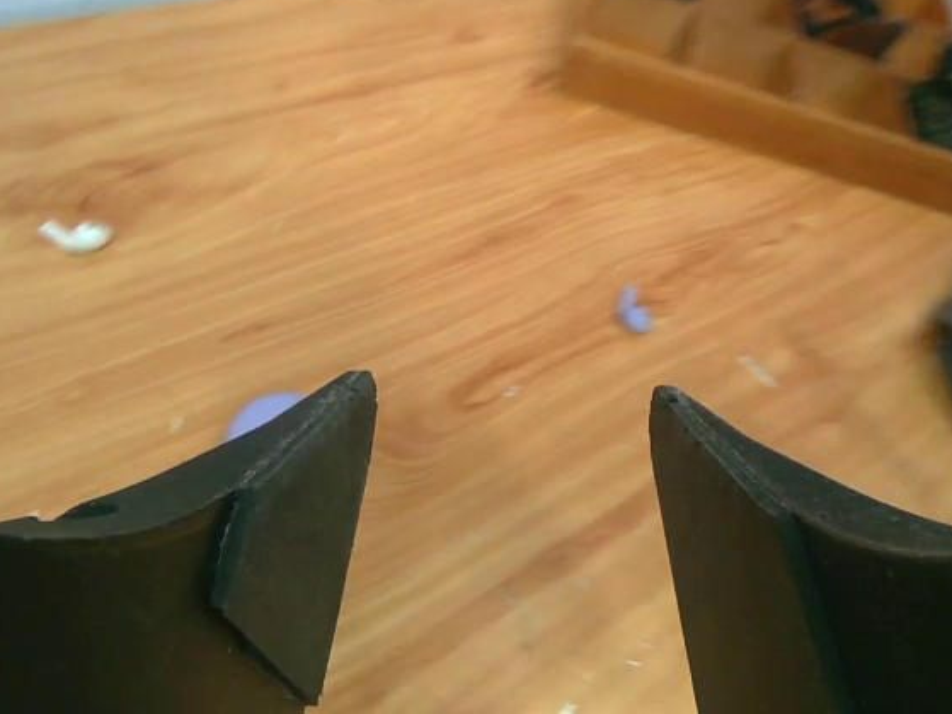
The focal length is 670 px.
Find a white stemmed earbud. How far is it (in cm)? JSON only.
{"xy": [89, 236], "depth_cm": 34.6}
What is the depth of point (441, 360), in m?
0.360
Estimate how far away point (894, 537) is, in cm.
6.5
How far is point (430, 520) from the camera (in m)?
0.316
